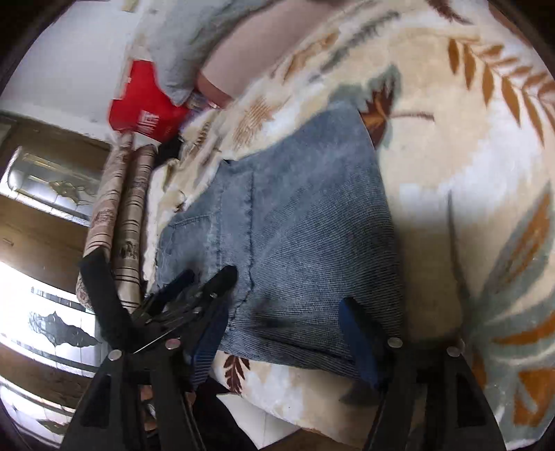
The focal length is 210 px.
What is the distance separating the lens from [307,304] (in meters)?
0.131

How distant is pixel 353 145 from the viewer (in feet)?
0.431

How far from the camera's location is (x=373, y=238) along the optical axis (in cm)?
10.7

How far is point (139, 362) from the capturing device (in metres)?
0.061

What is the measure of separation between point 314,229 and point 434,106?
4.91 inches

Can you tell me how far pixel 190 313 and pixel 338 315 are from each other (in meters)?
0.110

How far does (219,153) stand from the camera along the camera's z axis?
40.1 centimetres

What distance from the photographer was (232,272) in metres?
0.188

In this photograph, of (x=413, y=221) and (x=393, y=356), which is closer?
(x=393, y=356)

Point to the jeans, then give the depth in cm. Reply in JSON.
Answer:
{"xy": [305, 207], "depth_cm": 14.5}

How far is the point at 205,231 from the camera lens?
264 mm

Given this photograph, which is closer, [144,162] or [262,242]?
[262,242]

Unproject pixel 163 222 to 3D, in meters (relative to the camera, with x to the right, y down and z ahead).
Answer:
(-0.300, -0.055, 0.486)

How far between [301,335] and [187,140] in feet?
2.869

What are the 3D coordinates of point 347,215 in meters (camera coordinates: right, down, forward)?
(0.039, -0.017, 0.121)

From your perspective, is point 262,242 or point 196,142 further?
point 196,142

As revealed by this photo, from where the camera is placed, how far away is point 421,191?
96 mm

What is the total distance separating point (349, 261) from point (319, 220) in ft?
0.112
